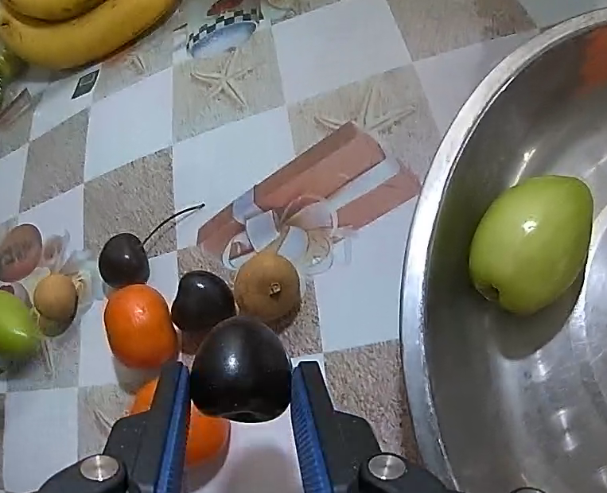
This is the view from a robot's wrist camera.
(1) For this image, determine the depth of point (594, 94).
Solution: 17 cm
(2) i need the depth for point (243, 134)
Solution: 24 cm
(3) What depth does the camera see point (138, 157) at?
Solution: 26 cm
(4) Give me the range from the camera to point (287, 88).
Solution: 24 cm
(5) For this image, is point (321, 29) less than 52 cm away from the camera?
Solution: Yes
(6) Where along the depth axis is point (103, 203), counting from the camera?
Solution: 26 cm
